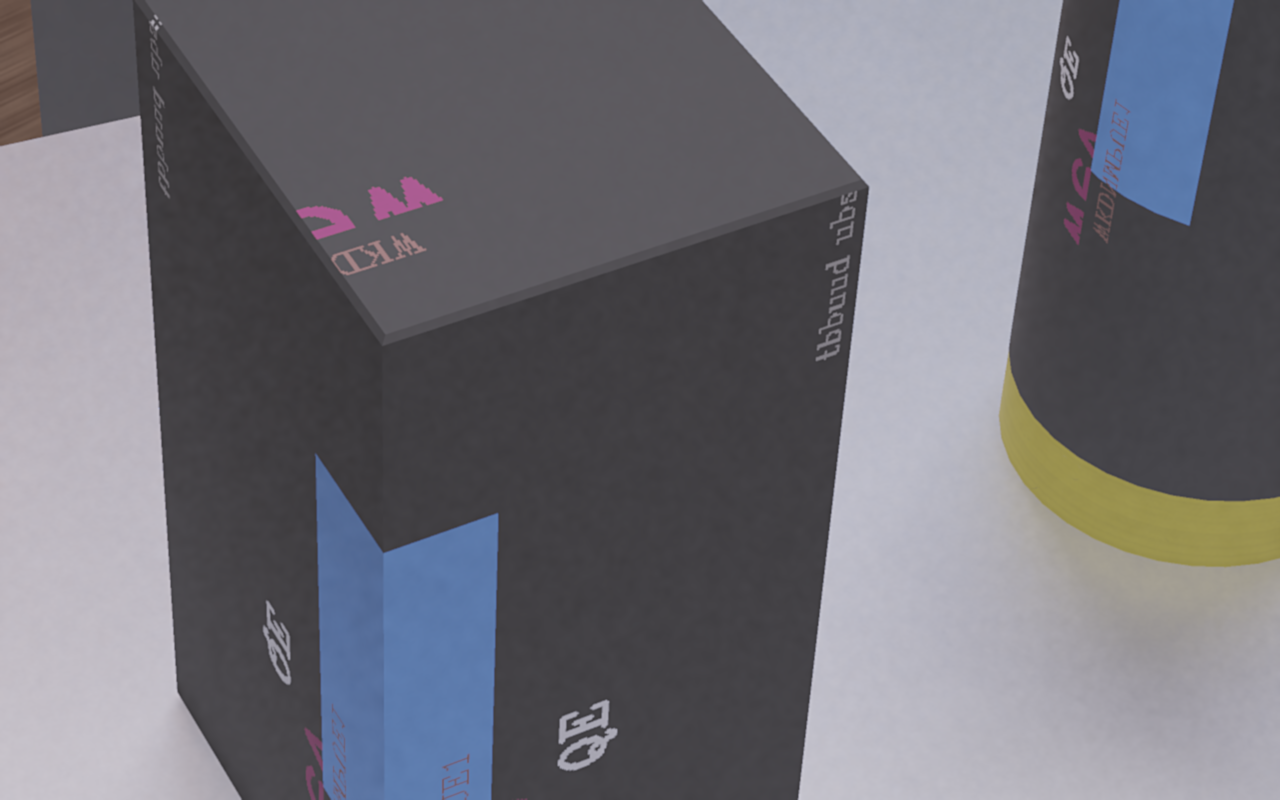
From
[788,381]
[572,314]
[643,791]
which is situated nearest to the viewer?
[572,314]

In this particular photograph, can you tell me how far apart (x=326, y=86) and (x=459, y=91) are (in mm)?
16

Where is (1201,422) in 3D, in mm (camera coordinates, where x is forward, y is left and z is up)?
(557, -87, -3)

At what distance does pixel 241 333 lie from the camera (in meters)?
0.460

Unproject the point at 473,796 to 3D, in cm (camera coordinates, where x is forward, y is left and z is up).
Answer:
(47.6, 2.2, -5.2)

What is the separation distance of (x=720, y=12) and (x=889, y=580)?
0.491ft

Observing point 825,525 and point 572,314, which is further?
point 825,525

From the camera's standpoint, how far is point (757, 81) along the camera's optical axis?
0.449 metres

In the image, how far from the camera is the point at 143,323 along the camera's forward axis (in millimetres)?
609

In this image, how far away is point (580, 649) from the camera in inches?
18.38

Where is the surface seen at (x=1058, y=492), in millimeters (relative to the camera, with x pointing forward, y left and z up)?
(582, -68, -15)

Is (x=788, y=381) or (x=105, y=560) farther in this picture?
(x=105, y=560)

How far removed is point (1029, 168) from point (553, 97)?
0.220 metres

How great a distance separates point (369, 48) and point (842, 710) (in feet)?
0.497

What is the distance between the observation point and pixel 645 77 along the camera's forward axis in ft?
1.472

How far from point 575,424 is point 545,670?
0.043 meters

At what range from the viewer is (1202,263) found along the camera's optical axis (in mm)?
536

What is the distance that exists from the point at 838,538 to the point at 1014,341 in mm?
43

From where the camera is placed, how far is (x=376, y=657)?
17.74 inches

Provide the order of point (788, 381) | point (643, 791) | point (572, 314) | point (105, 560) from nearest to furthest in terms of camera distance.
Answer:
point (572, 314)
point (788, 381)
point (643, 791)
point (105, 560)

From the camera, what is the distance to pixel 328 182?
1.415 feet

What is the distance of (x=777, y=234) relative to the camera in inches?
17.07

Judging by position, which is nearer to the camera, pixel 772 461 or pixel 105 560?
pixel 772 461
